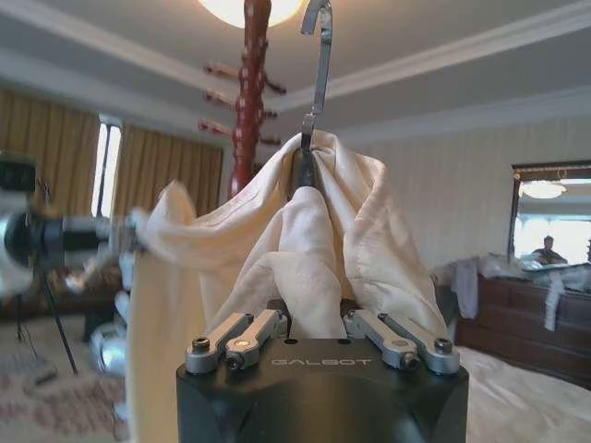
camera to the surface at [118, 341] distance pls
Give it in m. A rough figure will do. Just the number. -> 2.3
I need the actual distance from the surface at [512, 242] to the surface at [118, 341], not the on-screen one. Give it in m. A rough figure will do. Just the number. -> 3.3
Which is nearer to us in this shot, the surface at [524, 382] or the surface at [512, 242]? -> surface at [524, 382]
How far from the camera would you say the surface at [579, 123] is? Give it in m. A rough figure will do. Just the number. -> 3.0
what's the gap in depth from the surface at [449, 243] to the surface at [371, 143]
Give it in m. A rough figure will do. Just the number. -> 0.9
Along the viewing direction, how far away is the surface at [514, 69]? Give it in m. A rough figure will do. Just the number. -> 2.8
